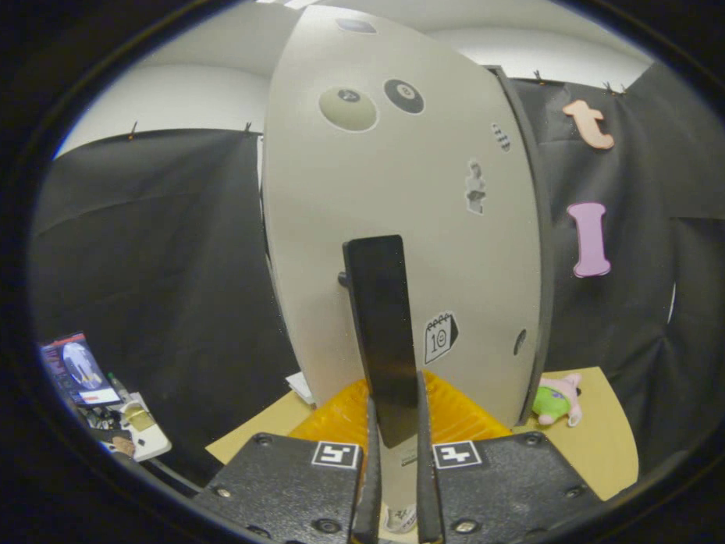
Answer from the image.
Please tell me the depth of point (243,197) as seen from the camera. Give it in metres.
Looks like 1.048 m.

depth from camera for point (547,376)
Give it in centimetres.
Looks like 66.4 cm.

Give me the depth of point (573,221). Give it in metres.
Approximately 0.628 m.

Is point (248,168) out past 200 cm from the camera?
Nope

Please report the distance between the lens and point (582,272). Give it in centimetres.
Estimated at 64.1 cm.

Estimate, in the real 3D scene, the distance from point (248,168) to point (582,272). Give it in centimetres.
153.4 cm or so.

